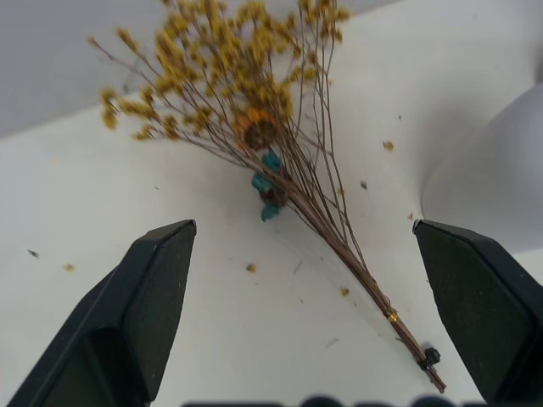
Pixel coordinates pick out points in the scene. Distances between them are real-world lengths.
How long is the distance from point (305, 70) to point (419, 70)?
101mm

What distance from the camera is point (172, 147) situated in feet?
0.854

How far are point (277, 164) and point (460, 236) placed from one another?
0.541 feet

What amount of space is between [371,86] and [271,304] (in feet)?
0.637

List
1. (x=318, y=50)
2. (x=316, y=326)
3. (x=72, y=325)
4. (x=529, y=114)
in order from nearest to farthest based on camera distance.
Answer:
(x=72, y=325) → (x=529, y=114) → (x=316, y=326) → (x=318, y=50)

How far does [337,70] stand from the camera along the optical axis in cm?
28.1

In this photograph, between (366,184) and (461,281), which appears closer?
(461,281)

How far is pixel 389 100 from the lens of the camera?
27.7cm

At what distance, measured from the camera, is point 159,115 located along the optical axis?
26.4 centimetres

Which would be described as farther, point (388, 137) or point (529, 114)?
point (388, 137)

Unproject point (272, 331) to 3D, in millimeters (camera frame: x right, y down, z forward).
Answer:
(1, 84, 222)

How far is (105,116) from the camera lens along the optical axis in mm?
264

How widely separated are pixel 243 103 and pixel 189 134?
1.92 inches

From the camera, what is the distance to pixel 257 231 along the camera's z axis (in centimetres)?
24.3

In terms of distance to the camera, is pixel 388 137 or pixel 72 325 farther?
pixel 388 137

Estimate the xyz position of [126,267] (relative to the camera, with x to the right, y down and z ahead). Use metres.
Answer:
(-0.030, 0.013, 0.070)

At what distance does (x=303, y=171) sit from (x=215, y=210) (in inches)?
2.78

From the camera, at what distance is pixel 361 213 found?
0.249 meters

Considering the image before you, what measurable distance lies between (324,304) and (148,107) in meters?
0.200

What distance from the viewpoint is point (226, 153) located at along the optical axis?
0.850ft

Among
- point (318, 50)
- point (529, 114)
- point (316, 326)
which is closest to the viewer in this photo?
point (529, 114)

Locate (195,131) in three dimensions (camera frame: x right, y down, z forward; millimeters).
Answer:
(-59, -58, 261)

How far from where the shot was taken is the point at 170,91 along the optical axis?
266 mm
